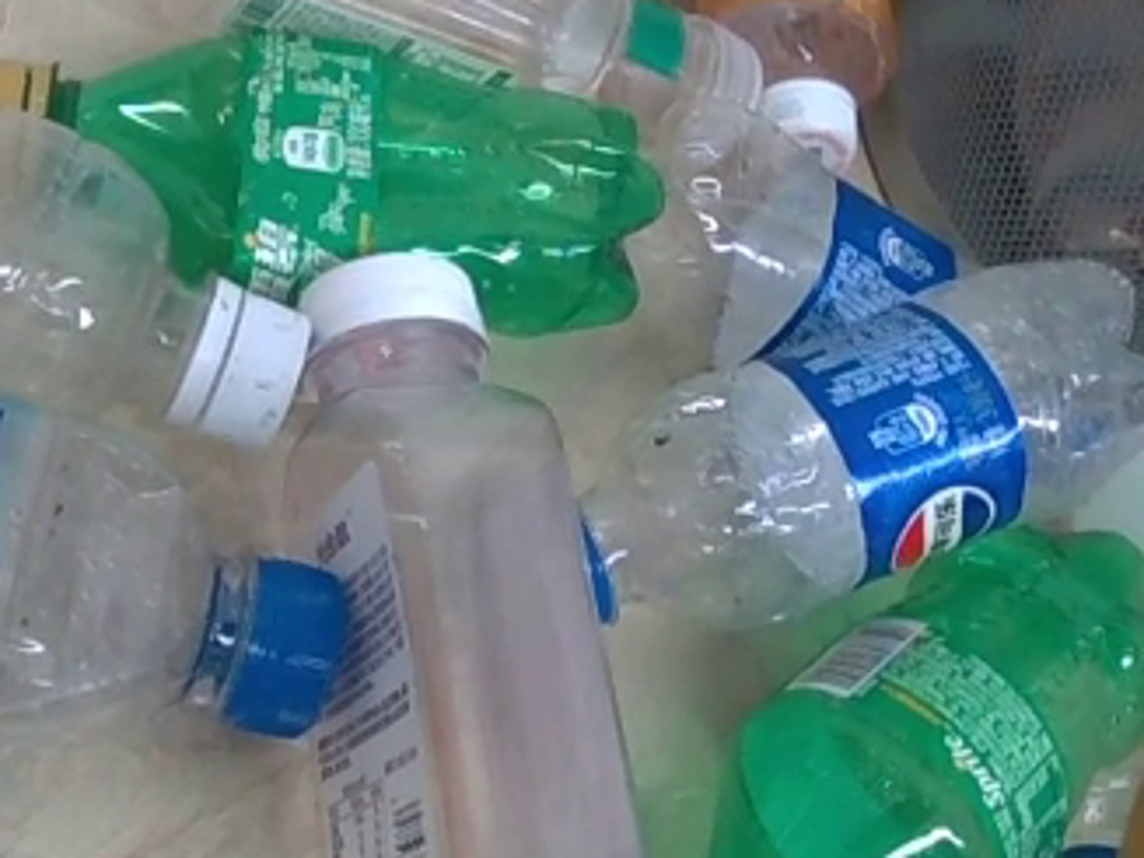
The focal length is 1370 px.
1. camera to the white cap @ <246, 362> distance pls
about 27 centimeters
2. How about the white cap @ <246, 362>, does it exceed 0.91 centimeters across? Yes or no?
yes
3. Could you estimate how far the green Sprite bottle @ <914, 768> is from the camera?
about 27 centimeters
